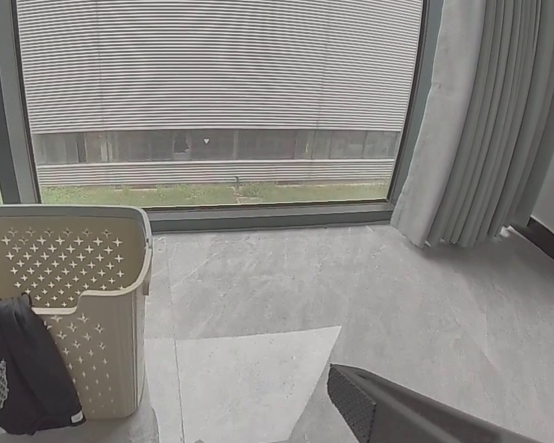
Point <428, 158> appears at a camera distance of 121 centimeters.
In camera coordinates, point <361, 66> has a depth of 124 centimeters.
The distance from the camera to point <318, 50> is 116 centimeters.
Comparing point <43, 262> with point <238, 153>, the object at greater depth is point <238, 153>.
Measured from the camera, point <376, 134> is 141 centimeters away.
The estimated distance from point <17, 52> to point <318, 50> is 101 centimeters.
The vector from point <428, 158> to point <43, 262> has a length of 122 centimeters.
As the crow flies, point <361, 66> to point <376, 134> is 29 centimeters.
